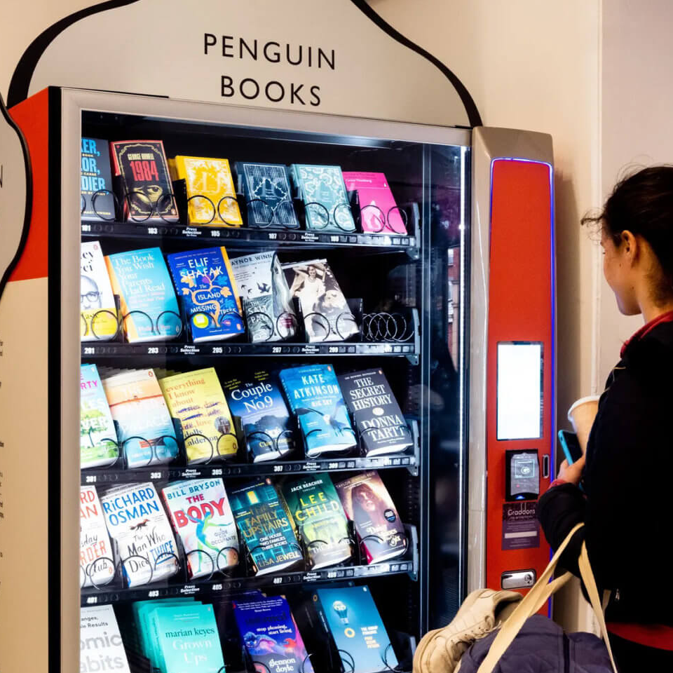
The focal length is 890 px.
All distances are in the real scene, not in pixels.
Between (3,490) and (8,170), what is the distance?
821mm

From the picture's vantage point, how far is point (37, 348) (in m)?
2.09

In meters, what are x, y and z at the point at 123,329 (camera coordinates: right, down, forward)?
(-0.56, -0.02, 2.35)

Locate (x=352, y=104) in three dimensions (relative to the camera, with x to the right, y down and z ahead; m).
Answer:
(0.05, -0.70, 2.69)

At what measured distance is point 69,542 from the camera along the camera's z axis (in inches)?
79.9

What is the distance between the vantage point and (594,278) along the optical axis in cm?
263

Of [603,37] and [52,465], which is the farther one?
[603,37]

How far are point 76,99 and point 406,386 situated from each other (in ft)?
4.35

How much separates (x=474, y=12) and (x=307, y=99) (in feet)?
2.79

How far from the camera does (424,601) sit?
8.80 feet

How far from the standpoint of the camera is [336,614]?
8.81 feet

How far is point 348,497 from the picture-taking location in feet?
9.07

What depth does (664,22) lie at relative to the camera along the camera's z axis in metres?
2.75

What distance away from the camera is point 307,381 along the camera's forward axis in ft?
8.92

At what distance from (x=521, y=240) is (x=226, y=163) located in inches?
34.4

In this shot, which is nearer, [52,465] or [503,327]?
[52,465]

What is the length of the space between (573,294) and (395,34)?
0.97 metres

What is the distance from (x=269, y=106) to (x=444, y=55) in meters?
0.97

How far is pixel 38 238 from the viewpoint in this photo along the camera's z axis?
2.09 m

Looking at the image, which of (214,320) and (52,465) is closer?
(52,465)

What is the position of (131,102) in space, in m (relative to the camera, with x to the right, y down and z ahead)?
(-0.48, -0.55, 2.09)
